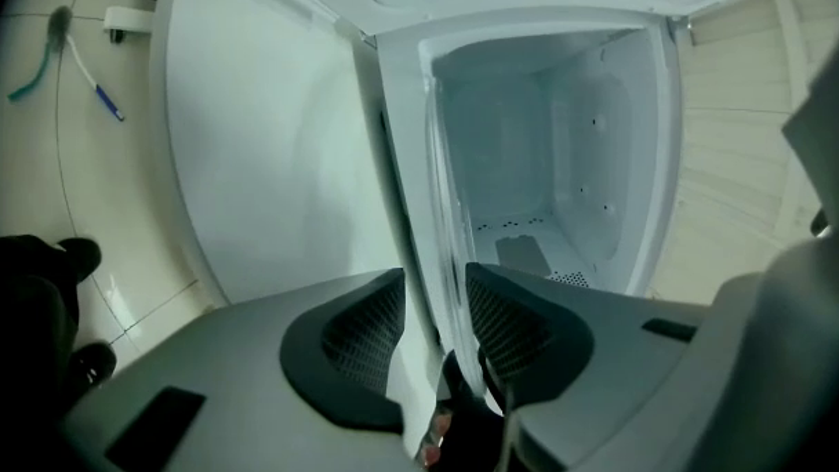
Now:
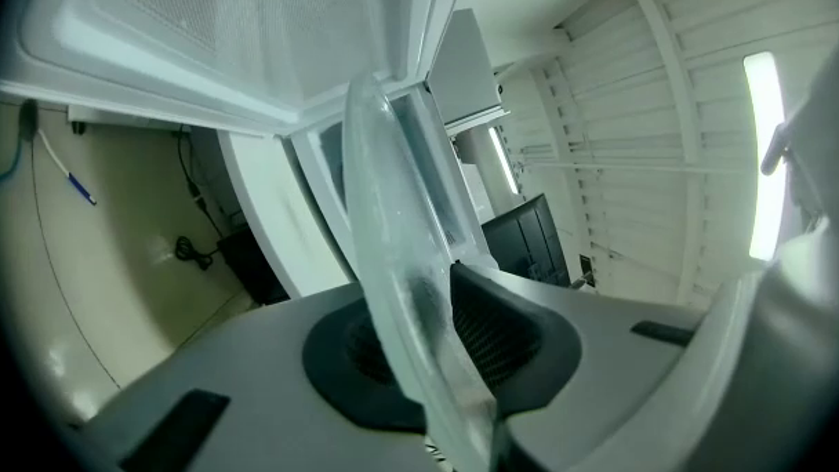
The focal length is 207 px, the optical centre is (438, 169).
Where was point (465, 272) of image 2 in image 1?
on the gripper
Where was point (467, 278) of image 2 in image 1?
on the gripper
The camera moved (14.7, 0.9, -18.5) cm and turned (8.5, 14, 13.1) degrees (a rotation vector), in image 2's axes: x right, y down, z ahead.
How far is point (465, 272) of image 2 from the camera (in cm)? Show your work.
Match in image 1: it moves with the camera, so can't triangulate
Estimated depth ≈ 9.2 cm
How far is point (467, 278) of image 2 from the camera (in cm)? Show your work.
Match in image 1: it moves with the camera, so can't triangulate
Estimated depth ≈ 8.8 cm
